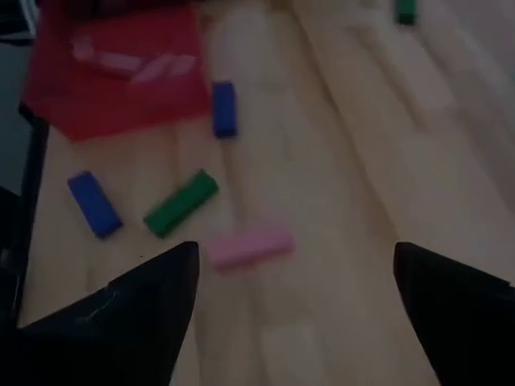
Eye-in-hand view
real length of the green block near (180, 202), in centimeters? My estimate is 7.5cm.
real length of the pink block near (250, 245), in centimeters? My estimate is 7.4cm.
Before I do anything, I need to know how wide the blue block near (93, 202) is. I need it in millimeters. Close to 26mm.
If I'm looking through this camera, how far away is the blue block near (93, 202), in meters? Looks like 0.334m.
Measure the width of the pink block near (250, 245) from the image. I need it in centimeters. Roughly 3.0cm.
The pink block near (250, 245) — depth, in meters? 0.300m from the camera.
